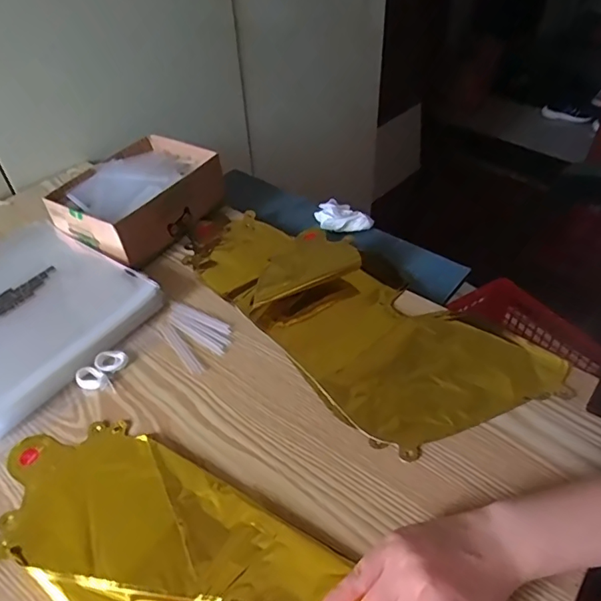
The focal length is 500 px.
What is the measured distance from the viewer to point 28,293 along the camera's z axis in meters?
0.547

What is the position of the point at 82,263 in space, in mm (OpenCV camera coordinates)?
(-250, -43, 574)

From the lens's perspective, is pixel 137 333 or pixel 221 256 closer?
pixel 137 333

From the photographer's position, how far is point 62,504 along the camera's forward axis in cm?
39.8

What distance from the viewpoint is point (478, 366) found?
0.492 meters

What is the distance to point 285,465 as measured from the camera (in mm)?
418

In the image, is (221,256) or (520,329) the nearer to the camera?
(221,256)

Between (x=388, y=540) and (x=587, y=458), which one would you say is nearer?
(x=388, y=540)

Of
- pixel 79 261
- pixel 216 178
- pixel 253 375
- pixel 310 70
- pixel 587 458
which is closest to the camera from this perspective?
pixel 587 458

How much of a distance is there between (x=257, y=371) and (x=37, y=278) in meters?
0.278

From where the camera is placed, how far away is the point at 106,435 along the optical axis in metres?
0.440

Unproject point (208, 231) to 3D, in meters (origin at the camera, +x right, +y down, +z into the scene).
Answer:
(-0.121, -0.091, 0.657)

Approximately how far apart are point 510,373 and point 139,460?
1.139ft

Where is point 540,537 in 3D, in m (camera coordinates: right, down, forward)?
(0.159, 0.157, 0.331)

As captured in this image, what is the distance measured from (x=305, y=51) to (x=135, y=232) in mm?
719

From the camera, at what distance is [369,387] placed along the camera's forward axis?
0.472 meters

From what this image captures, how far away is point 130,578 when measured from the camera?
35.5 cm

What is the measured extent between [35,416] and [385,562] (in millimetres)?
336

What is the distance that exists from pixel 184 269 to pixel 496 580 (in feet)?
1.470

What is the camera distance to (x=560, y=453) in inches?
16.40

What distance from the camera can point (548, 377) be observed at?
18.42 inches

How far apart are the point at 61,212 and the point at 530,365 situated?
54.2 centimetres

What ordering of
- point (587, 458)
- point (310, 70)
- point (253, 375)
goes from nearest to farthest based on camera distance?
point (587, 458) < point (253, 375) < point (310, 70)
